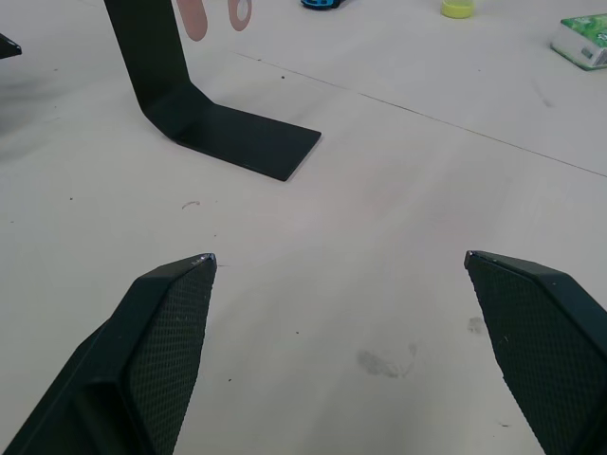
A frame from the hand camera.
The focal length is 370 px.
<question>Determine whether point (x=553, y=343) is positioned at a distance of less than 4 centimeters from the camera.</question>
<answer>No.</answer>
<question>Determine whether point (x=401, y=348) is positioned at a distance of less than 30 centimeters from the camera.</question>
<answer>Yes.</answer>
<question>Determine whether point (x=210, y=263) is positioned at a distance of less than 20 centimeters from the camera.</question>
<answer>Yes.</answer>
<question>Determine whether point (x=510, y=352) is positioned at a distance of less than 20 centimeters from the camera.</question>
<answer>Yes.</answer>
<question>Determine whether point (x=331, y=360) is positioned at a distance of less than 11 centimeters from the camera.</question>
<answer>No.</answer>
